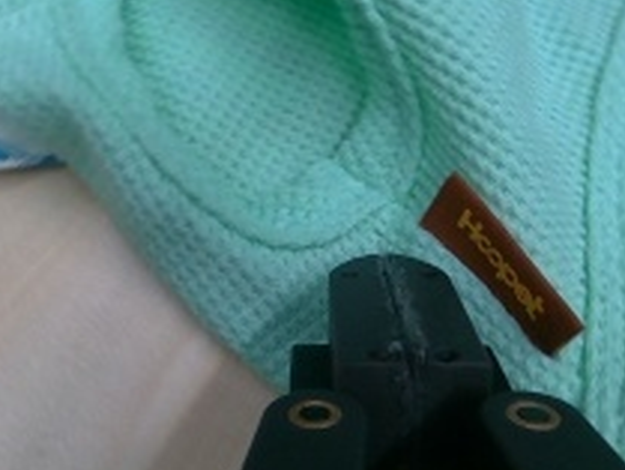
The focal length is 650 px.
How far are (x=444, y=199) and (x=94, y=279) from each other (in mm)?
63

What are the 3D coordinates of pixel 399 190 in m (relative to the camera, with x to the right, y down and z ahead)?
(0.013, -0.007, 0.099)

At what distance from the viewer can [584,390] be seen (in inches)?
3.57

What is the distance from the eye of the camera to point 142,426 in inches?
4.25

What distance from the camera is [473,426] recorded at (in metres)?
0.072

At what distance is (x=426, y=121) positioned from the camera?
98 millimetres

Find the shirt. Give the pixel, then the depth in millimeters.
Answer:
(261, 103), 105 millimeters

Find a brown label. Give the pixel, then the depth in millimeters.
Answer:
(500, 261), 92 millimeters

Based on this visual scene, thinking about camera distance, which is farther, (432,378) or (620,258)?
(620,258)

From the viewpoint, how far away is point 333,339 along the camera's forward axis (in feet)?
0.262

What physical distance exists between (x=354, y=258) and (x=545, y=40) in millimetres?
53

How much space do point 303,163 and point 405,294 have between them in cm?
2.7

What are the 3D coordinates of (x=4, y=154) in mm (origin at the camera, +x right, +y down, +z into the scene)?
(-57, -15, 122)

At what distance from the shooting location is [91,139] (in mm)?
104

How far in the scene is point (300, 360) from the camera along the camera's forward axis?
0.276ft

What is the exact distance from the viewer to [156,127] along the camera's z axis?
0.100 meters

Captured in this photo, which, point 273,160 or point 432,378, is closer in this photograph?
point 432,378
